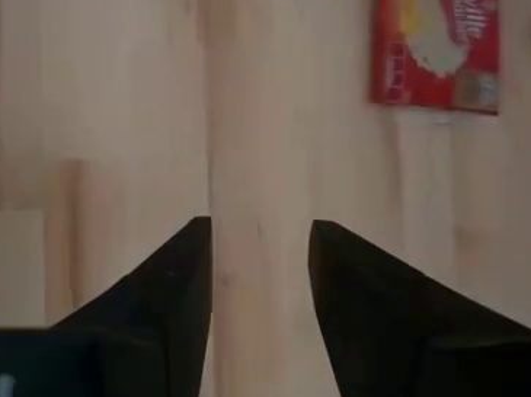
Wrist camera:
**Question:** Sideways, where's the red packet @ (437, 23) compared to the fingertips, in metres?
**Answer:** Right 0.134 m

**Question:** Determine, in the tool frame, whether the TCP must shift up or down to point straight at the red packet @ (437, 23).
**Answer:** Up

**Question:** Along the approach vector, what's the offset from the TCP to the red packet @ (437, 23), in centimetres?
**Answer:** 23.8 cm

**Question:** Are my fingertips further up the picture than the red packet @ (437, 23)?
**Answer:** No

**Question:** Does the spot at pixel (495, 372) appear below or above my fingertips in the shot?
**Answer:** Below

